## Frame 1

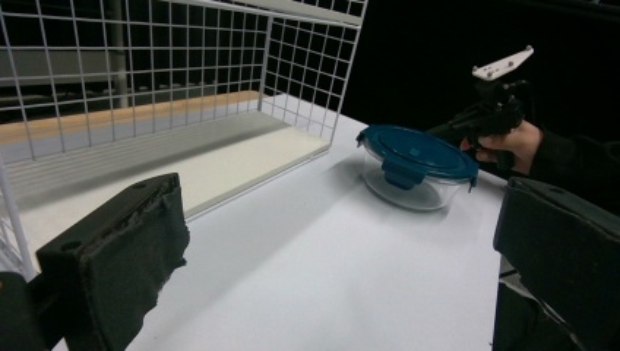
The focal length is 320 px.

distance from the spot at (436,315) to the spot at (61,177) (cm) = 36
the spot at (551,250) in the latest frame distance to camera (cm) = 7
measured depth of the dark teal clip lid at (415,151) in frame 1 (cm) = 43
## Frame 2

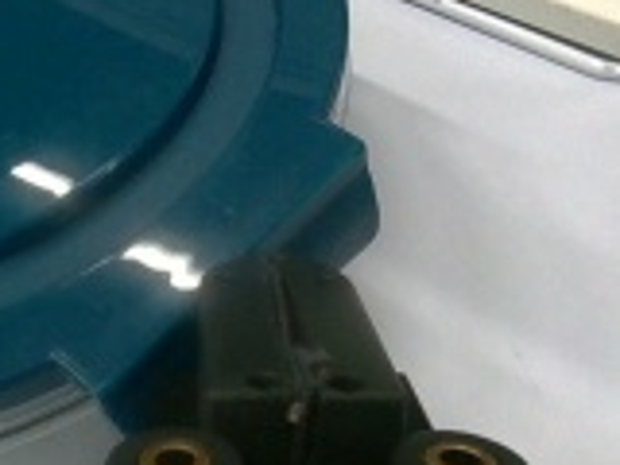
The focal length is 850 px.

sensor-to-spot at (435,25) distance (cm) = 24
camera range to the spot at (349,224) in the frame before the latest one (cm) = 35
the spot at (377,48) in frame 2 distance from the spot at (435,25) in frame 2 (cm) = 2
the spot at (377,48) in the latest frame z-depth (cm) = 23
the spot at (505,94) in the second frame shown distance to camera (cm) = 22
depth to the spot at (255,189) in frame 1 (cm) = 37
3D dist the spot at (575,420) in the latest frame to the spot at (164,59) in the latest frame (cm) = 10
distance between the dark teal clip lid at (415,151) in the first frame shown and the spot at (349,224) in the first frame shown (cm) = 15
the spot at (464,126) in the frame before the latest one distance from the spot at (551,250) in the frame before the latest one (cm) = 43
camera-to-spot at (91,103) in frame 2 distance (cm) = 12
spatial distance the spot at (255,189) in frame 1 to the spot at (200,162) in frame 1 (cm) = 7
